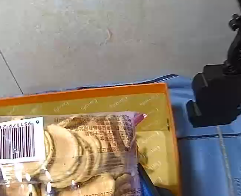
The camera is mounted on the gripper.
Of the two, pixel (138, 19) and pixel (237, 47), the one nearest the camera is pixel (237, 47).
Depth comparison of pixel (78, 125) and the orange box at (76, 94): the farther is the orange box at (76, 94).
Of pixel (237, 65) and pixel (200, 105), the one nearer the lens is pixel (237, 65).
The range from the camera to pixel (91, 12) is 38 cm.
